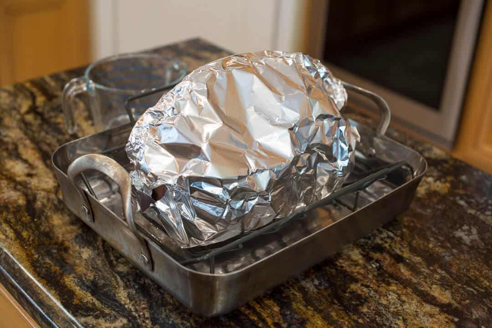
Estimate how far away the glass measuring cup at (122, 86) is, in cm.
85.8
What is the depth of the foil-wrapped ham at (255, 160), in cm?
58.0
